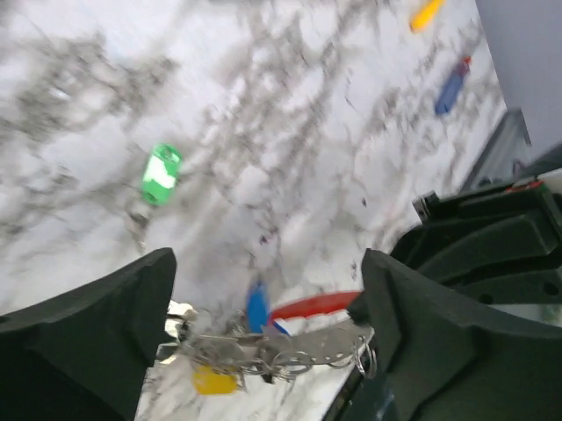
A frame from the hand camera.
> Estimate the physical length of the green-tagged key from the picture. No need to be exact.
2 inches.
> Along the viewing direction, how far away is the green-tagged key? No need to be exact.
11 inches.
